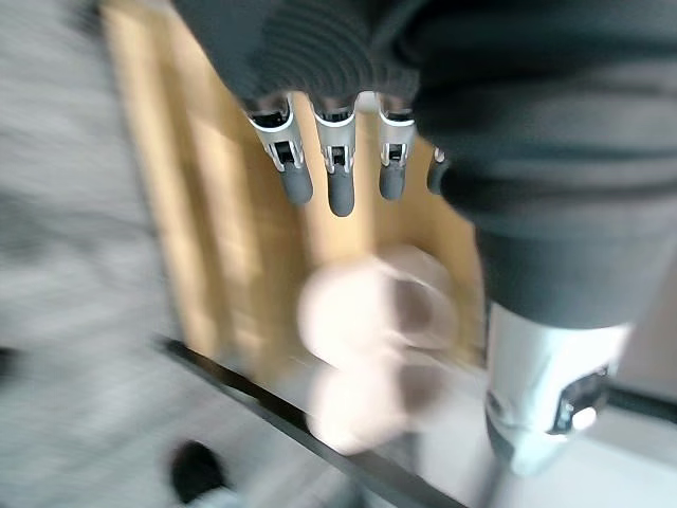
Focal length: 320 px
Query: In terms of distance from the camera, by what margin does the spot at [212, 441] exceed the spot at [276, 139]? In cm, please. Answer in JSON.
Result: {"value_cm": 63.5}
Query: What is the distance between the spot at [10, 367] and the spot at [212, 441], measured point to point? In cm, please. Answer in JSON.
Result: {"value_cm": 43.2}
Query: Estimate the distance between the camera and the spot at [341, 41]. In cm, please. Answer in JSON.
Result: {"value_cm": 6.3}
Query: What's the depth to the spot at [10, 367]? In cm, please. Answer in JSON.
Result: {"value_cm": 49.0}
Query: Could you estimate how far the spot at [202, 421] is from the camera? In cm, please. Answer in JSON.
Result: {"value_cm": 74.0}
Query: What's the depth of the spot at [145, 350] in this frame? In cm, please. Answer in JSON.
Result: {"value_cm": 63.2}
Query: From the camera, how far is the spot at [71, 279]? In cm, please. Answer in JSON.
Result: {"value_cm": 54.5}
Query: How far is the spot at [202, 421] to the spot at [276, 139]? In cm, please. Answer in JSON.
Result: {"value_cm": 80.0}
